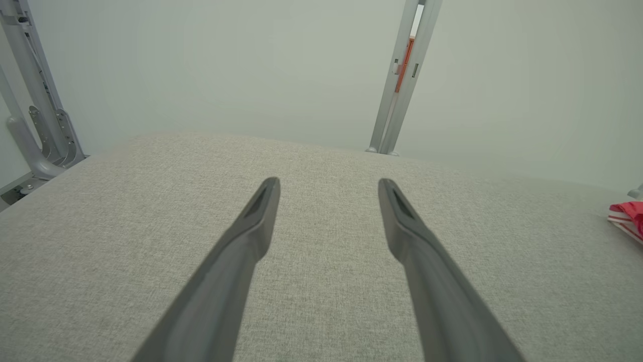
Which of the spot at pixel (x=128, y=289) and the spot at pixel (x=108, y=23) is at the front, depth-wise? Pretty sure it's the spot at pixel (x=128, y=289).
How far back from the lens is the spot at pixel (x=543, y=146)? About 735 mm from the camera.
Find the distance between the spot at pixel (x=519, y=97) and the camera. Somewhere near 665 mm.
